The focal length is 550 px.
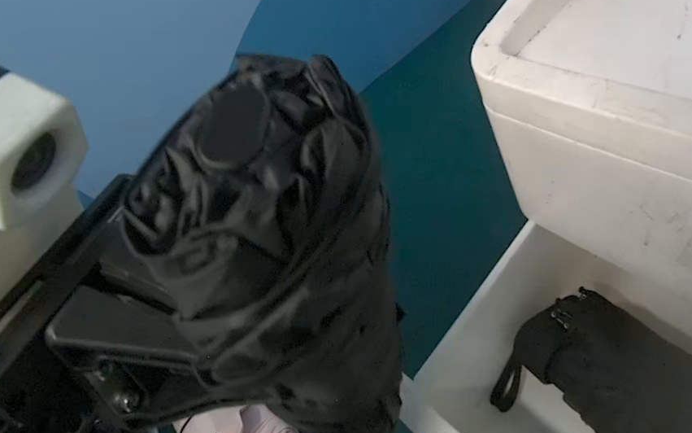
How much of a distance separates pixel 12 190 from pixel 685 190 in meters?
0.22

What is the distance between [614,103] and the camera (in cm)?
19.8

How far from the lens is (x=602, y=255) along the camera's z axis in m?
0.27

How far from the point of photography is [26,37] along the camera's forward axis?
0.63 meters

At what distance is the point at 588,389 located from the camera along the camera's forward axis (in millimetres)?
269

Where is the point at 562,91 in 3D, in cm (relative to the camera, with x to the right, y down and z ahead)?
(9.0, -4.8, 21.6)

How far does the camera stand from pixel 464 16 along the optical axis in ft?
2.72

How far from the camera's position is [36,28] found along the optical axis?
0.63 meters

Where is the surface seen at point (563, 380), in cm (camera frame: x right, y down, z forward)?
(11.5, 7.9, 28.2)

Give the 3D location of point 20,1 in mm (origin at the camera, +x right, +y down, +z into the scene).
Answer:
(-352, -221, 612)

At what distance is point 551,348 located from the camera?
289mm

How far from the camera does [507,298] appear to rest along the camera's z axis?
0.31m

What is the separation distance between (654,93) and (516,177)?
98 millimetres

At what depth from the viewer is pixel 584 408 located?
0.27 metres
